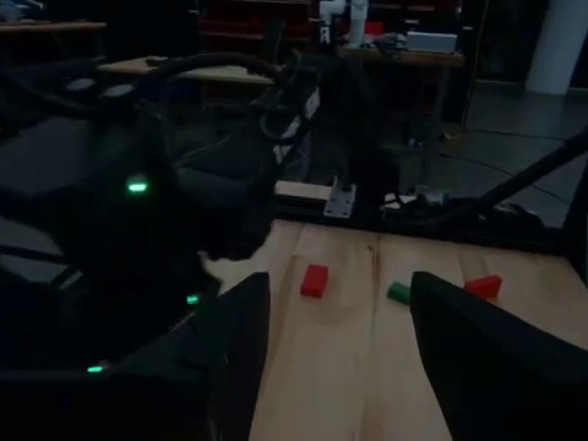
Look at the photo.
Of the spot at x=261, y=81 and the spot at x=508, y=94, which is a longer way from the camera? the spot at x=508, y=94
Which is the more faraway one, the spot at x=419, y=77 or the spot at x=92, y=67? the spot at x=92, y=67
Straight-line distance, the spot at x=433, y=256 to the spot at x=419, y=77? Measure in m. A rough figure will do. 2.4 metres
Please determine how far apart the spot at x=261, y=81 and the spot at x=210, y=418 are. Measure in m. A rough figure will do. 2.9 metres
